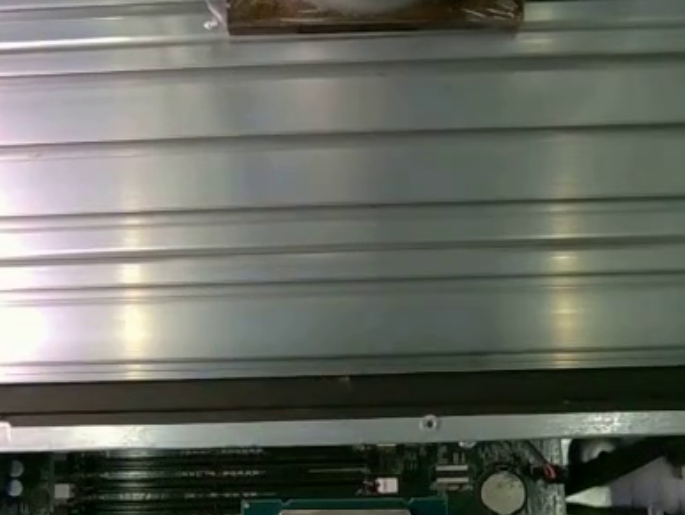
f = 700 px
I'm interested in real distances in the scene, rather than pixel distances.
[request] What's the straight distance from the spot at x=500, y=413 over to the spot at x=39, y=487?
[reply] 24cm
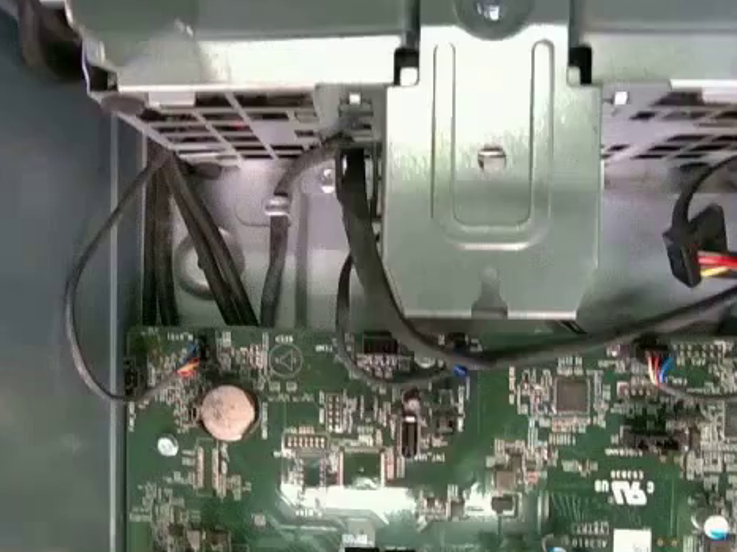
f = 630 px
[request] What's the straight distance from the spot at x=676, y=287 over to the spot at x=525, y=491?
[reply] 9cm
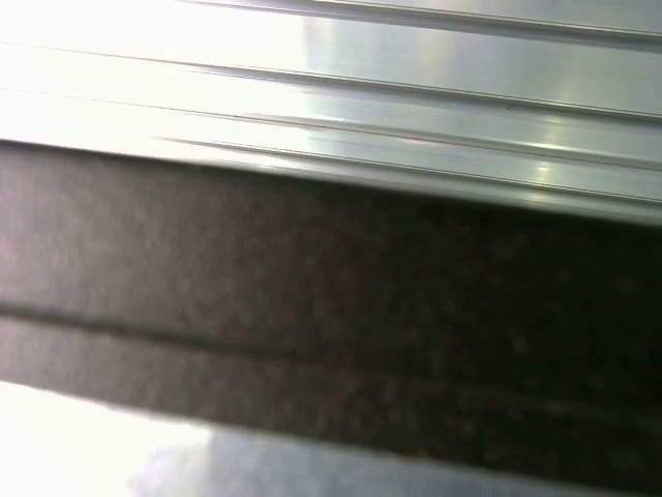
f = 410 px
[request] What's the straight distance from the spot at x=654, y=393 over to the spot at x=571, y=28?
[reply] 17cm
